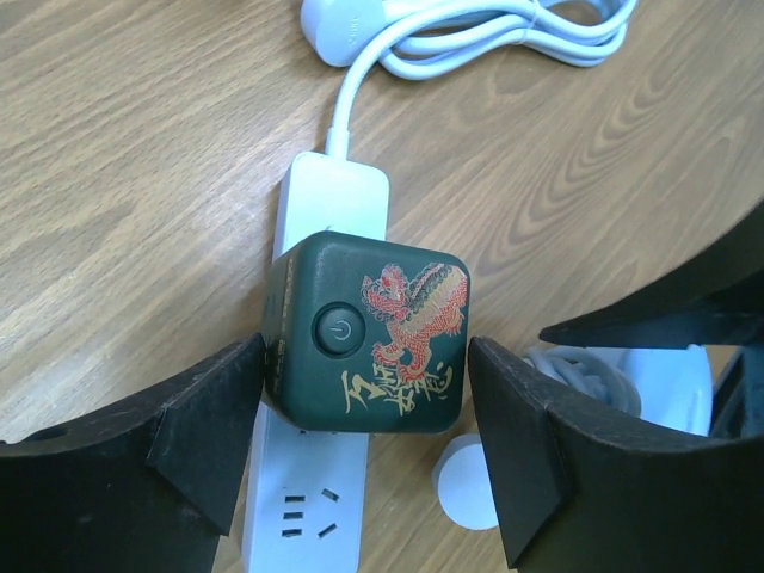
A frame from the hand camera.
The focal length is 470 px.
Input: Does the white power strip at pixel <305, 525> lie to the right of the claw here?
Options: No | Yes
Output: No
Input: From the white power strip at pixel <305, 525>, which vertical direction in the image leads to the plug at pixel <371, 336>? Say up or down.
Options: down | up
Output: up
